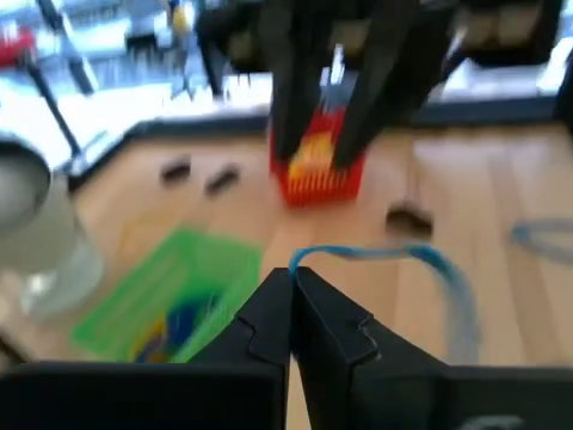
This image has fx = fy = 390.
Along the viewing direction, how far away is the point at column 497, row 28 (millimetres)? 181 millimetres.
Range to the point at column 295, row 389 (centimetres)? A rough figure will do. 31 centimetres.
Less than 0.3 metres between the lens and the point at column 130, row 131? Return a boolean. False
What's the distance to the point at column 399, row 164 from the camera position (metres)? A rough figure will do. 0.54 metres.
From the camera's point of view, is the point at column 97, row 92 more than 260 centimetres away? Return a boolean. True
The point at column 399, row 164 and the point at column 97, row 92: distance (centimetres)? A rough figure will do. 385 centimetres.
